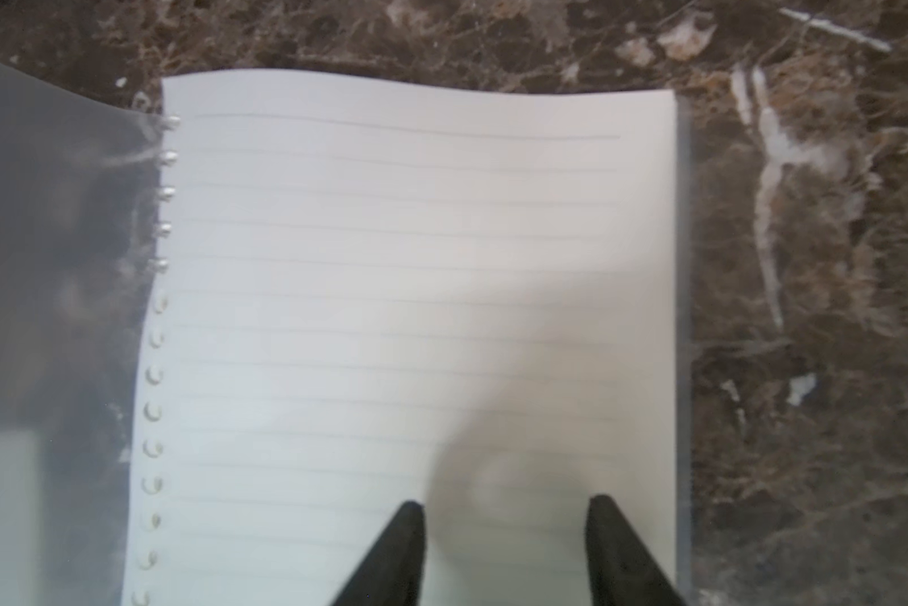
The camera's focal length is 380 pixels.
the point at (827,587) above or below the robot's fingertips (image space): below
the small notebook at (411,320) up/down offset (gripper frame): up: 0.036 m
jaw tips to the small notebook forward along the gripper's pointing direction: 0.029 m
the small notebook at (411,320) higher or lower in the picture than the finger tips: higher
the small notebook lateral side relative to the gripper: left
